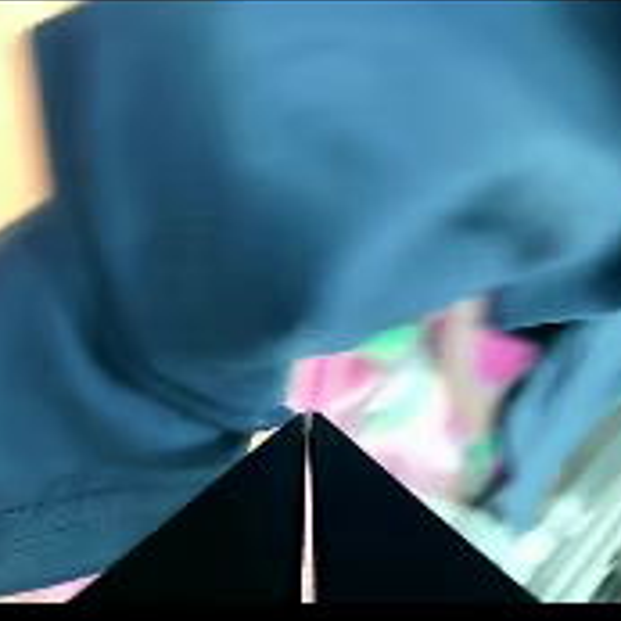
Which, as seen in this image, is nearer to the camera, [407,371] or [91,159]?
[91,159]

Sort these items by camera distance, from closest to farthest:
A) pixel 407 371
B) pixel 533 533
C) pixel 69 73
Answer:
pixel 69 73 → pixel 407 371 → pixel 533 533

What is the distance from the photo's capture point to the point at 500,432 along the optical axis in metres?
0.439

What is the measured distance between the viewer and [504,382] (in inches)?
16.46

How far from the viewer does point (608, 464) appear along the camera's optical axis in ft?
1.772

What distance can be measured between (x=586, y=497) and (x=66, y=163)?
0.439 metres

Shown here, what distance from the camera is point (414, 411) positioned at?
1.183ft

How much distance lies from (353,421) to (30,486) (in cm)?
14.2

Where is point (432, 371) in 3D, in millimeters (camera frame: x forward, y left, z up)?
(359, -51, -25)

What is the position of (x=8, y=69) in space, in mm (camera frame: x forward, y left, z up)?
(162, 57, 45)

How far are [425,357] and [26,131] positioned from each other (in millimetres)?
213

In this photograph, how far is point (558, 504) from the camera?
0.494 meters

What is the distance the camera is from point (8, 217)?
174 mm

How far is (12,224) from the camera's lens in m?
0.175

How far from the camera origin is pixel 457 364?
14.75 inches

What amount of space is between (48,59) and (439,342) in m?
0.222

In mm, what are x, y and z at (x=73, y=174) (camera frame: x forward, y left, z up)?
(180, 49, 29)

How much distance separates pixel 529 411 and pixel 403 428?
0.322 ft

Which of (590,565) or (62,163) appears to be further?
(590,565)

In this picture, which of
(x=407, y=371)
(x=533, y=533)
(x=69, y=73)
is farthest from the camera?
(x=533, y=533)

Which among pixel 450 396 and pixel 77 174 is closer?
pixel 77 174

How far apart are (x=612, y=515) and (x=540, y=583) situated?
0.268 ft

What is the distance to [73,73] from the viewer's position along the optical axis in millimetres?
171
